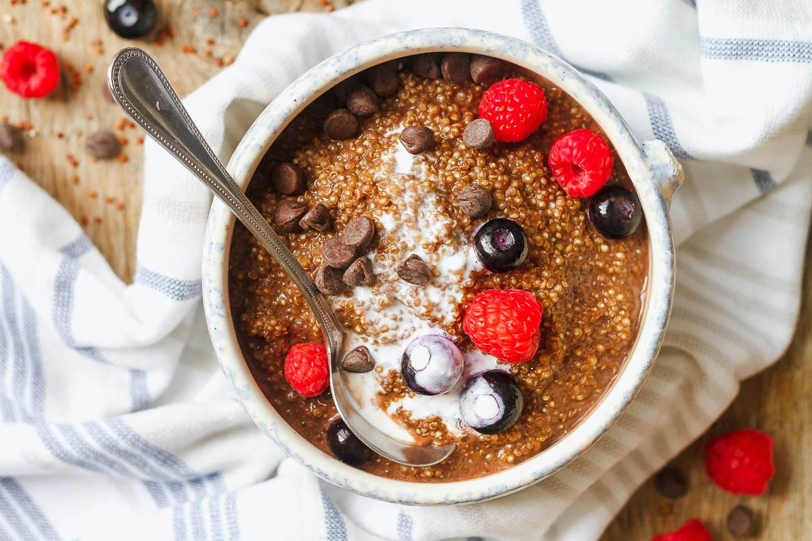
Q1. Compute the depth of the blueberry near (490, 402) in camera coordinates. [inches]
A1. 11.9 inches.

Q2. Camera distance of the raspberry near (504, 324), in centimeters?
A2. 29.0 centimeters.

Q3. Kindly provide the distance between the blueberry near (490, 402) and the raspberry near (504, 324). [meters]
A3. 0.024 meters.

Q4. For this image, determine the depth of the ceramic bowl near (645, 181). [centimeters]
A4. 30.1 centimeters.

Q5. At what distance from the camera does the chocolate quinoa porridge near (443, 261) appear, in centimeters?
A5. 30.4 centimeters.

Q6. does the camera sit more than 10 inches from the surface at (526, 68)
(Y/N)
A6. Y.

